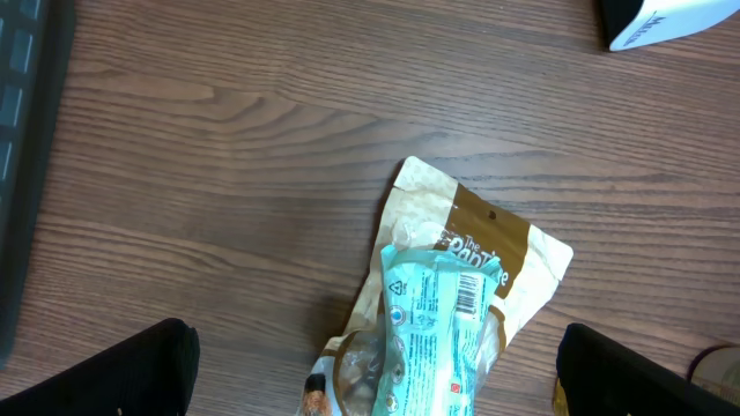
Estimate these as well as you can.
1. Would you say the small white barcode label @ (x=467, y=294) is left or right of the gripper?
right
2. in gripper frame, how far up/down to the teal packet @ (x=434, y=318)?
down by 9.5 cm
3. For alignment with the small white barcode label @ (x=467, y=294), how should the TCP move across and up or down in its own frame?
right by 6.3 cm, down by 8.3 cm
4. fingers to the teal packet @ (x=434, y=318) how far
approximately 15.4 cm
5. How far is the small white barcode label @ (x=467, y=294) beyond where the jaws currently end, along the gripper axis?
approximately 12.2 cm
